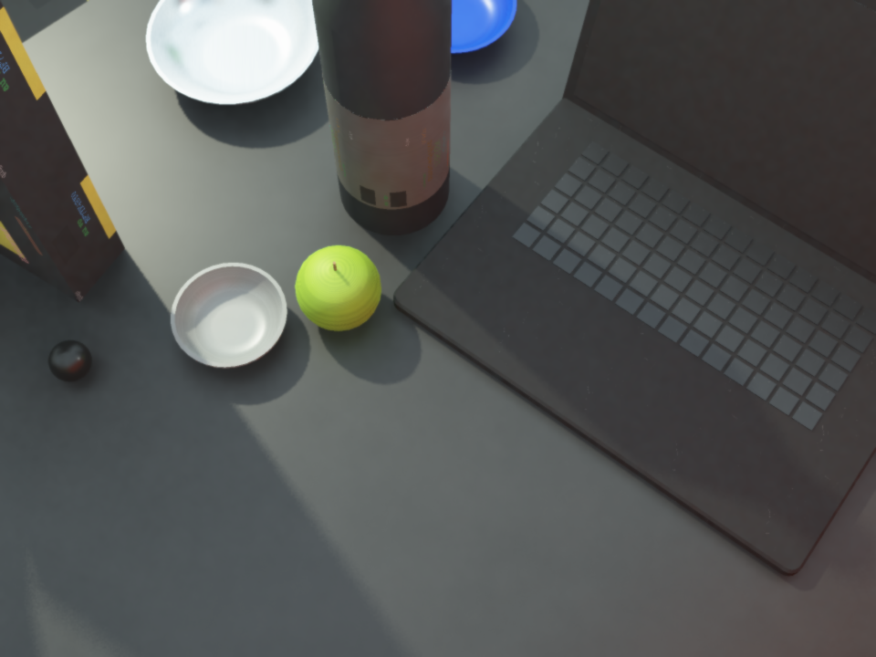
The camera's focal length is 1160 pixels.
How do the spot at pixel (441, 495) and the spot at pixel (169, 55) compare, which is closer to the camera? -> the spot at pixel (441, 495)
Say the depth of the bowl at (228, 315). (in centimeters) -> 87.8 cm
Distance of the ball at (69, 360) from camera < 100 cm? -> yes
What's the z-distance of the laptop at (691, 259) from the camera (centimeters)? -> 88.8 cm
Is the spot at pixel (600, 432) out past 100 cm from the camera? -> no
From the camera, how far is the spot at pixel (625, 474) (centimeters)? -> 82.8 cm
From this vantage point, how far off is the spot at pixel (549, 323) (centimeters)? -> 86.6 cm
